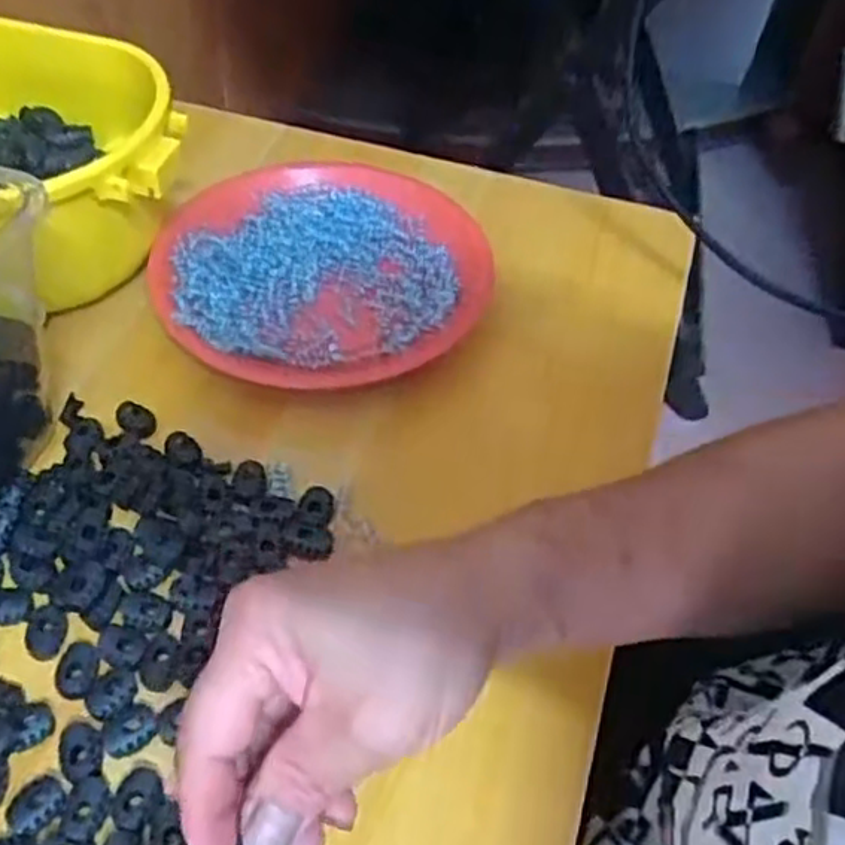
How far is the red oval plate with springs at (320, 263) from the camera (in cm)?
53.2
